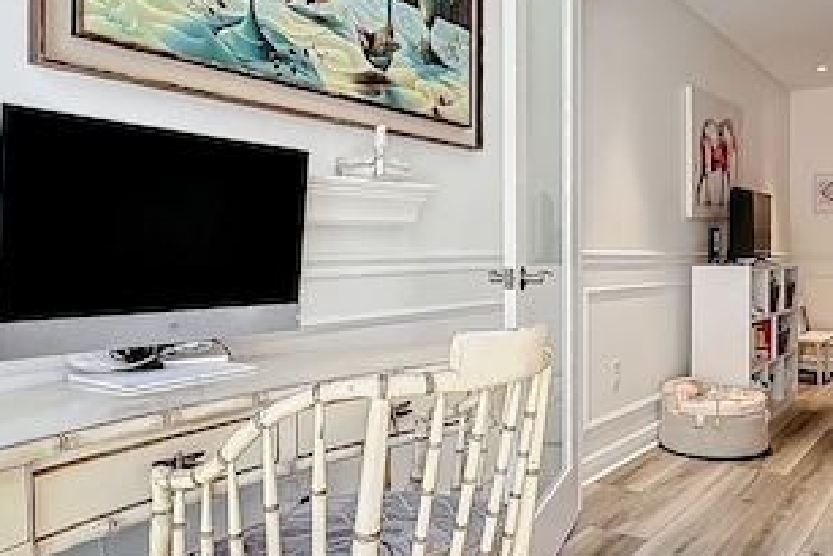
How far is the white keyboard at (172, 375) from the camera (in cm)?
134.6
